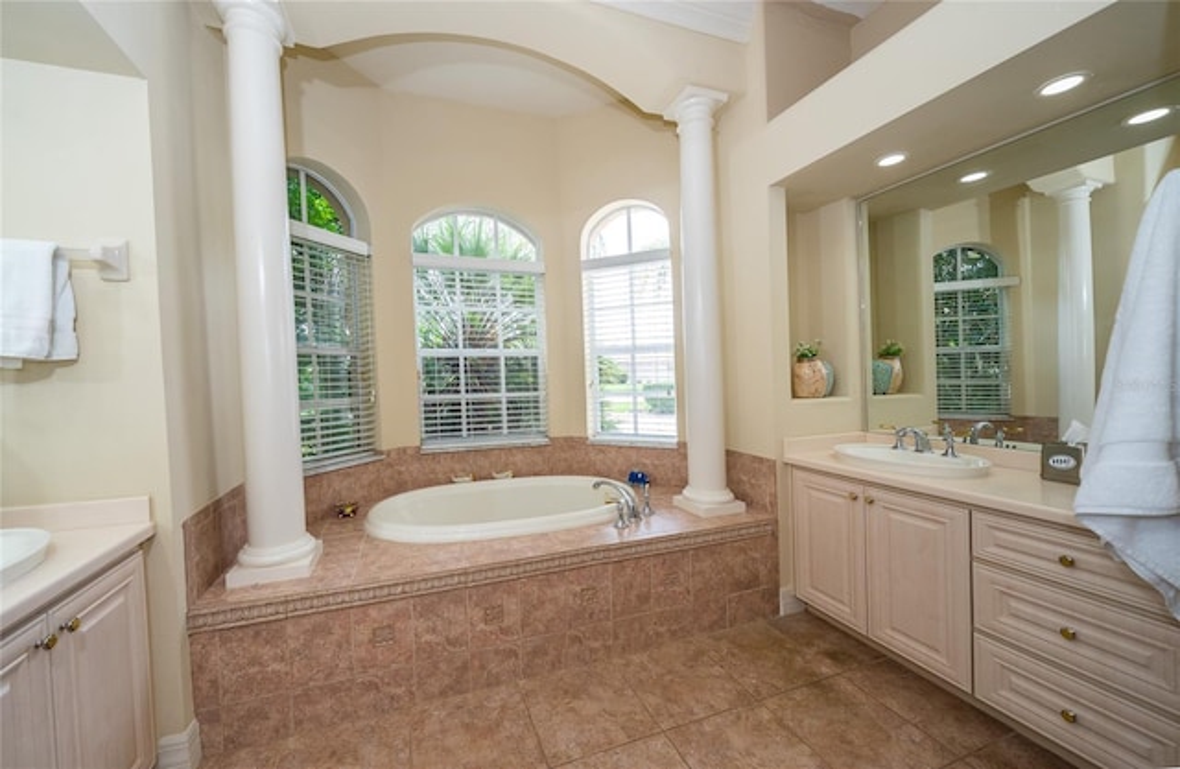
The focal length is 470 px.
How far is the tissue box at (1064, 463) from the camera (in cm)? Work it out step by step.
Endpoints: (1040, 461), (1083, 461)
Physical span: about 15.6 cm
Span in the image = 1083 - 1040 = 43 px
Distance from the camera = focal length * physical span / span in the image = 470 * 15.6 / 43 = 170.5 cm
